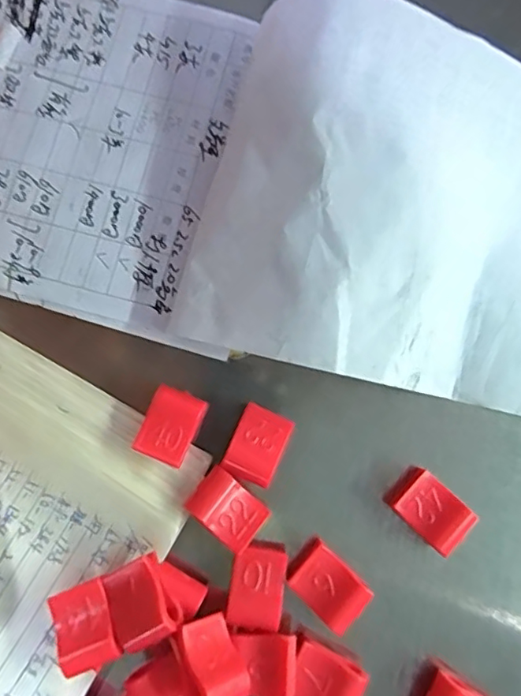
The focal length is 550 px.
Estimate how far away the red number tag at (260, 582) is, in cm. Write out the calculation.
Edges: (260, 542), (251, 631)
Actual size ≈ 3.3 cm
Apparent size = √((260 − 251)² + (631 − 542)²) = 89 px
Distance from the camera = focal length × actual size ÷ apparent size = 550 × 3.3 ÷ 89 = 20.4 cm
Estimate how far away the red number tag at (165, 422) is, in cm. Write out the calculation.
Edges: (184, 391), (154, 459)
Actual size ≈ 2.9 cm
Apparent size = √((184 − 154)² + (459 − 391)²) = 74 px
Distance from the camera = focal length × actual size ÷ apparent size = 550 × 2.9 ÷ 74 = 21.6 cm
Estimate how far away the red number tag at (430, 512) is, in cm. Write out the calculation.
Edges: (397, 480), (463, 540)
Actual size ≈ 3.5 cm
Apparent size = √((463 − 397)² + (540 − 480)²) = 89 px
Distance from the camera = focal length × actual size ÷ apparent size = 550 × 3.5 ÷ 89 = 21.6 cm
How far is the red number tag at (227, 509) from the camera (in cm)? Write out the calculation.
Edges: (199, 484), (256, 534)
Actual size ≈ 2.9 cm
Apparent size = √((256 − 199)² + (534 − 484)²) = 76 px
Distance from the camera = focal length × actual size ÷ apparent size = 550 × 2.9 ÷ 76 = 21.0 cm
